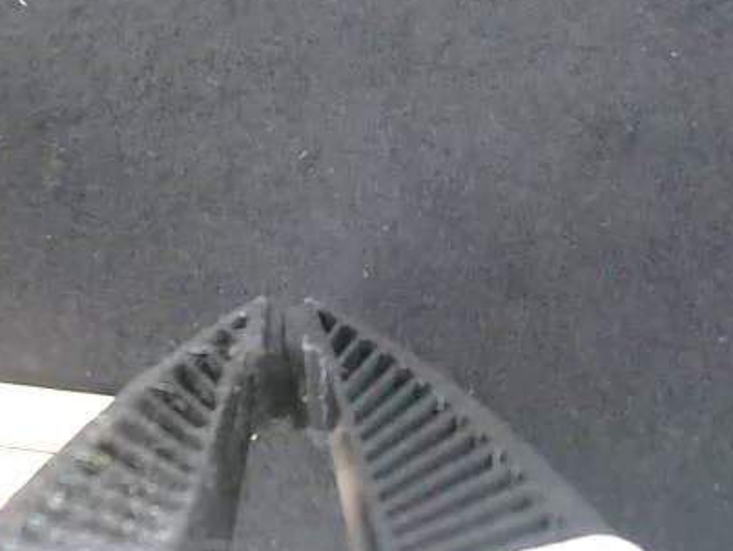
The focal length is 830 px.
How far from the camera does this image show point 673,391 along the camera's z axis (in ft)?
0.537

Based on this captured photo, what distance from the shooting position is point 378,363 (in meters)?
0.118

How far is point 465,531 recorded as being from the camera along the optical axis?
0.090 meters

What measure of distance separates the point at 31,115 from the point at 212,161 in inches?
1.52

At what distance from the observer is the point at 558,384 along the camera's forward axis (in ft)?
0.536

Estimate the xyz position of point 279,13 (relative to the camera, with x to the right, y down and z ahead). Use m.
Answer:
(-0.018, -0.055, 0.171)

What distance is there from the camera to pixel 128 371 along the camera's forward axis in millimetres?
162

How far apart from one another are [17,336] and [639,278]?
0.404ft

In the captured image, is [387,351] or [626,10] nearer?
[387,351]

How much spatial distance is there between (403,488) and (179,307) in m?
0.081

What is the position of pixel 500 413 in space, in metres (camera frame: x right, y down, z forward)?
(0.026, 0.026, 0.163)

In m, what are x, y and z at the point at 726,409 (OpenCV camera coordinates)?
(0.069, 0.025, 0.164)

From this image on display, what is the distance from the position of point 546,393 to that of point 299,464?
0.161ft

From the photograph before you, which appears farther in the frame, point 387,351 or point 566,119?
point 566,119

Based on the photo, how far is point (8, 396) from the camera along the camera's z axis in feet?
0.526

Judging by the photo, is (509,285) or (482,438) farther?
(509,285)

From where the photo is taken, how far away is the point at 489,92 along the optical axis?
17.0cm

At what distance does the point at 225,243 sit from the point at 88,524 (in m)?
0.084

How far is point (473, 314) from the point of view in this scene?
165 millimetres

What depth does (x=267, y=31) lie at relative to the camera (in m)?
0.171

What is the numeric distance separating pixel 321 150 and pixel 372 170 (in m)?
0.011
